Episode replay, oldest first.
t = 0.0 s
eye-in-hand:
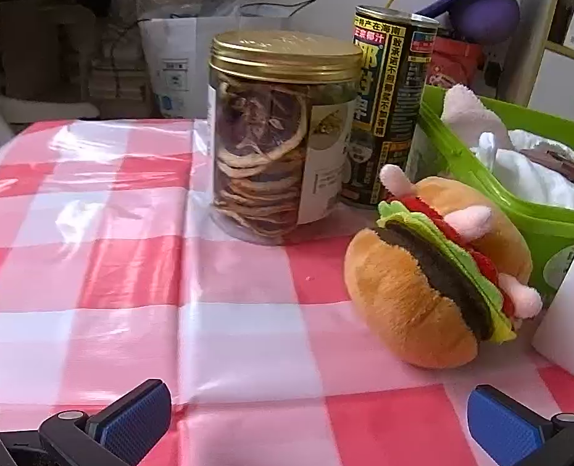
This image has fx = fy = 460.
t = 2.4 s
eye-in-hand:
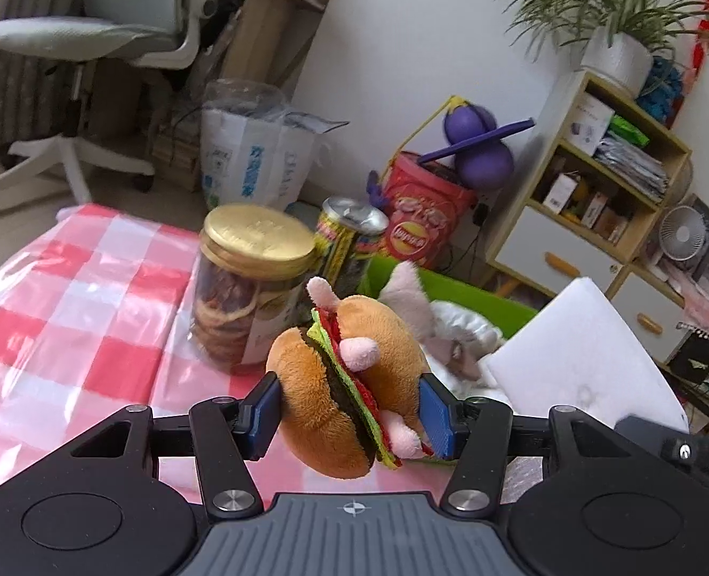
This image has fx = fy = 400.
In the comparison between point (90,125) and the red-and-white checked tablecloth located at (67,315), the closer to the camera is the red-and-white checked tablecloth located at (67,315).
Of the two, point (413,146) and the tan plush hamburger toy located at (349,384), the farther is point (413,146).
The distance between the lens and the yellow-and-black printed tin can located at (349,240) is 12 inches.
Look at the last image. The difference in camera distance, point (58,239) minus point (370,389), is 8 inches.
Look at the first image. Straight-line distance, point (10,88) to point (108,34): 20 inches.
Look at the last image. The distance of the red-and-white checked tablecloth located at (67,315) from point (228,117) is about 33 inches.
